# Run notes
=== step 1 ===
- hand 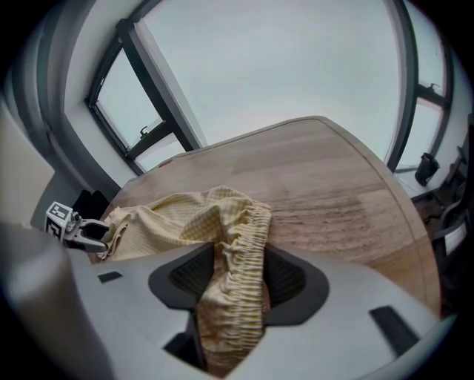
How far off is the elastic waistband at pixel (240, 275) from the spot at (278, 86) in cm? Around 75.1 centimetres
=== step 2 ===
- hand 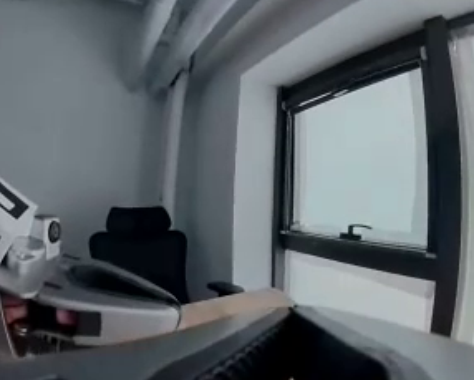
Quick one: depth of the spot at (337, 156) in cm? Around 114.5 centimetres
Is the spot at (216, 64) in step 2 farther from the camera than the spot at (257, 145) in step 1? Yes
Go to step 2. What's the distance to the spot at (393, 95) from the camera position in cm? Around 86.5 centimetres
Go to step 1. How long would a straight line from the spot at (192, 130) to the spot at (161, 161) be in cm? Around 52.3 centimetres
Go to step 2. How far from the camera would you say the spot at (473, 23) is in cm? Around 50.7 centimetres
